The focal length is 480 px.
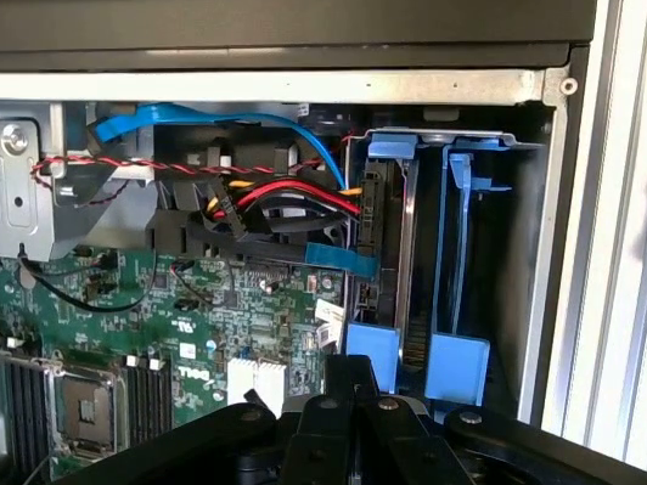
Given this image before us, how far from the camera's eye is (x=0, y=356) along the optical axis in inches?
13.59

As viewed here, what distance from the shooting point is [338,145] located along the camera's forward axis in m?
0.228

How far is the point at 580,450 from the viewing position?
92mm

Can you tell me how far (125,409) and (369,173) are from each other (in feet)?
1.057

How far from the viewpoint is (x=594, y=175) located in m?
0.304

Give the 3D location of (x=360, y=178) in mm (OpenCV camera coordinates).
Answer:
(14, -25, 186)

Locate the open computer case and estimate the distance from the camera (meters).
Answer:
(288,15), 0.162 meters

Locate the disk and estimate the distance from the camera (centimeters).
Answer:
(411, 260), 19.0 centimeters

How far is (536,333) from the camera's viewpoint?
6.41 inches

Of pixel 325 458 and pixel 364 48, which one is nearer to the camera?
pixel 325 458

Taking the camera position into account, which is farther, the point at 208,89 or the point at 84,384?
the point at 84,384

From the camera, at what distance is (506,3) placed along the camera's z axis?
14.6 centimetres

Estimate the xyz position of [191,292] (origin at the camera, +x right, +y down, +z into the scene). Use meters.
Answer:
(-0.096, 0.036, 0.346)

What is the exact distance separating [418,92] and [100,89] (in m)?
0.123

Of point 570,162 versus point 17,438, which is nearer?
point 570,162

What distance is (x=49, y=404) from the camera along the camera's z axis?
0.412 metres

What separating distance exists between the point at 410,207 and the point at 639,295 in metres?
0.216

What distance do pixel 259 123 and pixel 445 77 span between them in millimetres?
112

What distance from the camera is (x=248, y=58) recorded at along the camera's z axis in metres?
0.168
